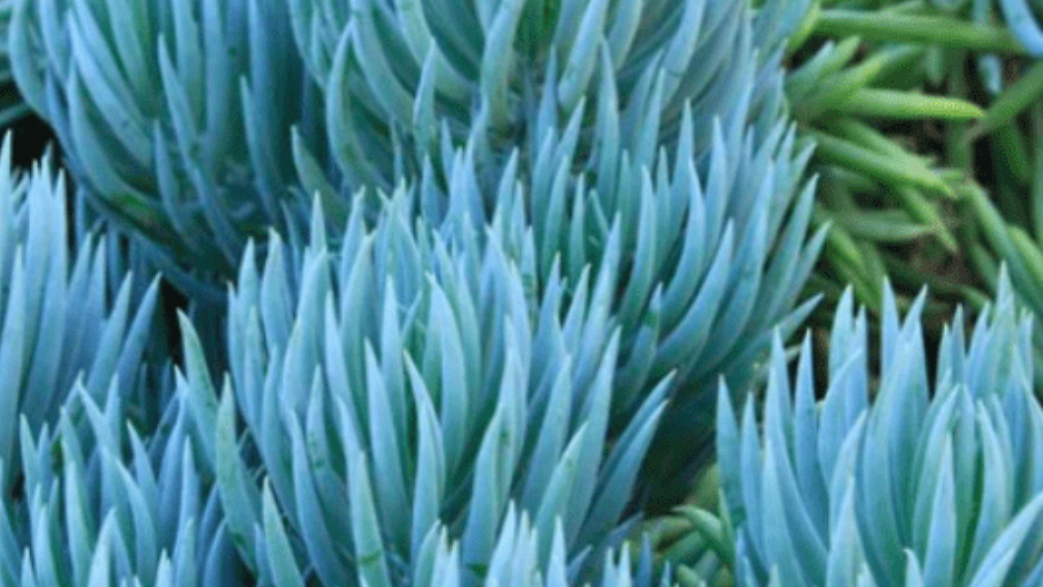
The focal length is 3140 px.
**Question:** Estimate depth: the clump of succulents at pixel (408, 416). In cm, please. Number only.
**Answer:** 96

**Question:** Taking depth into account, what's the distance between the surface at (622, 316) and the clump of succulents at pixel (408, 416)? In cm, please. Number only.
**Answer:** 12

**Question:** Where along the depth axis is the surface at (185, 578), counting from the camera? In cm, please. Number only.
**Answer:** 97

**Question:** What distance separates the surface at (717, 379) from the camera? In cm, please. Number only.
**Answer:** 109

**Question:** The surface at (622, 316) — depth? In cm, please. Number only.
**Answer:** 105

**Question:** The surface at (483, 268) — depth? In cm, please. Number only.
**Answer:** 98

